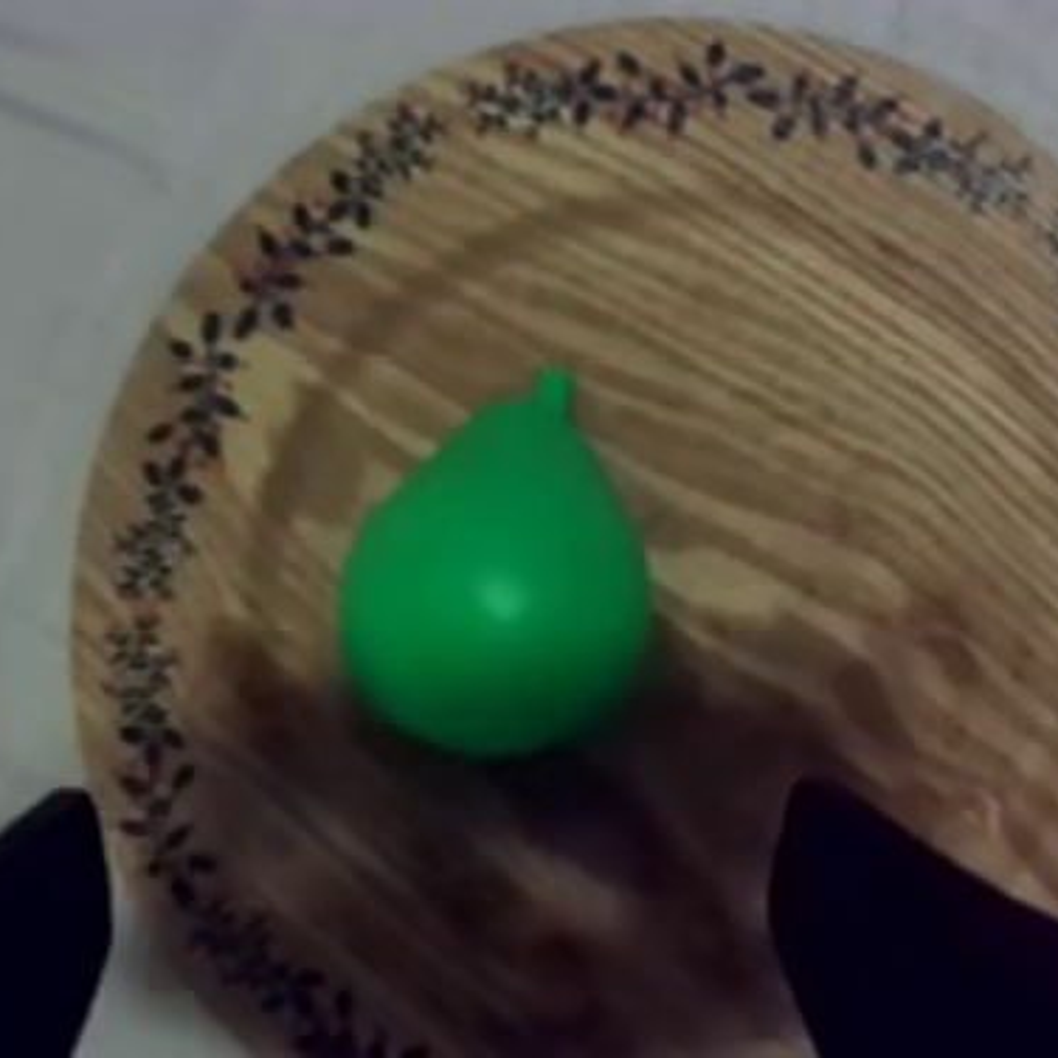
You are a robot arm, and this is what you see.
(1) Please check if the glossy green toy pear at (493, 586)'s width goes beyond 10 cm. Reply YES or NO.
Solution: NO
